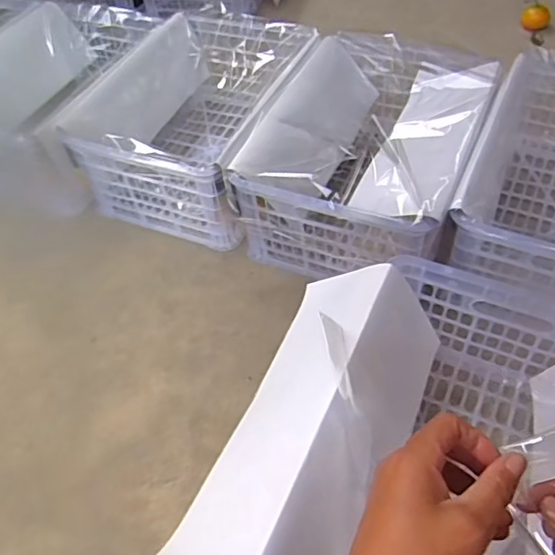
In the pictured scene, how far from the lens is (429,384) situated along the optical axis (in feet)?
2.297

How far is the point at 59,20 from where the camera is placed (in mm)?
1165

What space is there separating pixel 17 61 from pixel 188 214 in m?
0.561

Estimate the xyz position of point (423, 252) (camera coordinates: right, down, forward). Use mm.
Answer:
(195, -33, 717)

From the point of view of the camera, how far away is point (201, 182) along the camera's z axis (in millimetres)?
815

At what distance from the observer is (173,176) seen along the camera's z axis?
0.828m

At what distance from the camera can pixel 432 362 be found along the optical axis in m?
0.709

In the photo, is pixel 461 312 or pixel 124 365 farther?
pixel 124 365

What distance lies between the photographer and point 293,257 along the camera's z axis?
86.1 cm

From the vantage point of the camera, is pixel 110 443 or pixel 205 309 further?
pixel 205 309

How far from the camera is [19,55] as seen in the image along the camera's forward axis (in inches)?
44.15

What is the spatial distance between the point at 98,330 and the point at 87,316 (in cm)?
3.4

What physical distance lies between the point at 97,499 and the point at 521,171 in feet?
2.767

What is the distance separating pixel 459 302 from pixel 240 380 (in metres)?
0.320

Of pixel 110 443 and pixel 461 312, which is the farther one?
pixel 110 443

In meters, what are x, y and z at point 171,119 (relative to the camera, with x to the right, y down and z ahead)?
(-0.218, -0.326, 1.116)

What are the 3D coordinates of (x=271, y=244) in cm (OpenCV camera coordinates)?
(-0.9, -5.3, 85.5)

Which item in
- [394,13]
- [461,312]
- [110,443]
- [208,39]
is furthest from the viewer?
[394,13]

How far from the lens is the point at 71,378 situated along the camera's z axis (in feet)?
2.614

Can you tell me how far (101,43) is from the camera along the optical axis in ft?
3.964

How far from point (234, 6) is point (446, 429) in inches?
53.55

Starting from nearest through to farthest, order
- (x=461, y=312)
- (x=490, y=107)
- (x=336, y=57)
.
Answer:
(x=461, y=312) < (x=490, y=107) < (x=336, y=57)

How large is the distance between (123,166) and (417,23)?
33.81 inches
